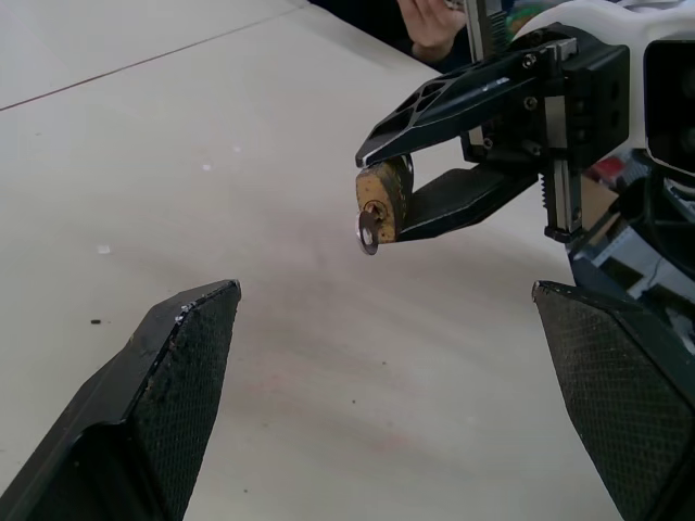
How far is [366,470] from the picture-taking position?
0.173 metres

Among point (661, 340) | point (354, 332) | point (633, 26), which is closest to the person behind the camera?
point (661, 340)

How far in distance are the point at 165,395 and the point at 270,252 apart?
172mm

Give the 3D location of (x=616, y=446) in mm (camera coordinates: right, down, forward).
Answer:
(45, 31, 70)

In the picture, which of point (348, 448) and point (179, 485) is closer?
point (179, 485)

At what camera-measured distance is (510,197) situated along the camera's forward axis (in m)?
0.170

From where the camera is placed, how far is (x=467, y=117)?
0.139m

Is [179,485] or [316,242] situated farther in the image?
[316,242]

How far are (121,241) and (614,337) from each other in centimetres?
19.8

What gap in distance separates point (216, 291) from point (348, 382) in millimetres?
124

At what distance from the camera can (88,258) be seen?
0.609 ft

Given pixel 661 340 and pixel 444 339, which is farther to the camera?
pixel 444 339

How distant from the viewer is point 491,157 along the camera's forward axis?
0.172 metres

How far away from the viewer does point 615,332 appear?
0.238 feet

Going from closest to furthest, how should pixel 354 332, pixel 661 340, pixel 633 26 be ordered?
pixel 661 340 < pixel 633 26 < pixel 354 332

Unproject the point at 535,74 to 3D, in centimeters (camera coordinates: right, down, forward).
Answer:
(6.5, -6.5, 14.7)

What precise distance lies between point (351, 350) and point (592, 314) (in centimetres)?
14.4

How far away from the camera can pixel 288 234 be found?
0.818ft

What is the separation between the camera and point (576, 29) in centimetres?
15.6

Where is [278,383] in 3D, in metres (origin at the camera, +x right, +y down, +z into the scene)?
(-0.030, 0.052, 0.183)

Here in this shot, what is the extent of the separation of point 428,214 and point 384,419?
97 millimetres

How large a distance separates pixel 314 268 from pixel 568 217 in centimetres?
12.9

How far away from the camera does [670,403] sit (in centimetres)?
6.0
